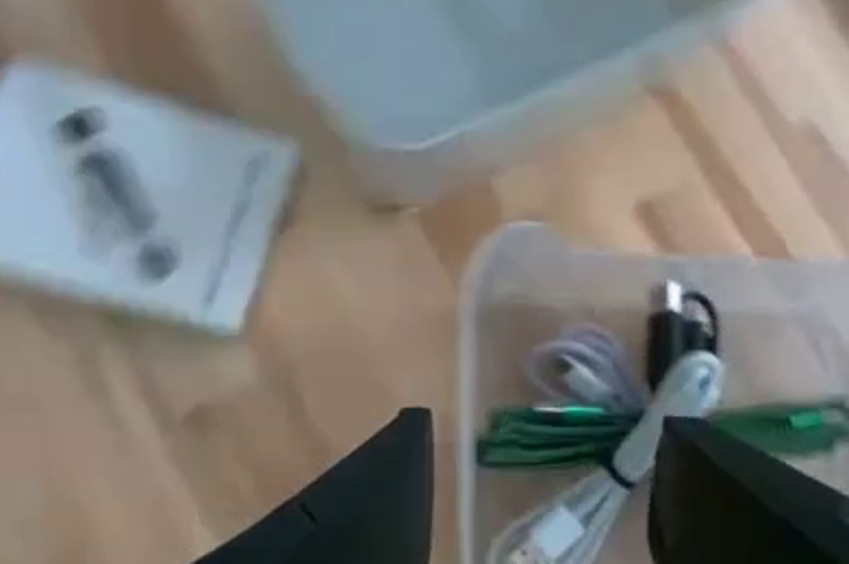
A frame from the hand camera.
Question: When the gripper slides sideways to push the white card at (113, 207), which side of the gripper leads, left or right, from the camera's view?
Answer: Left.

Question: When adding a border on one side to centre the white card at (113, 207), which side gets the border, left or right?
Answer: Left.

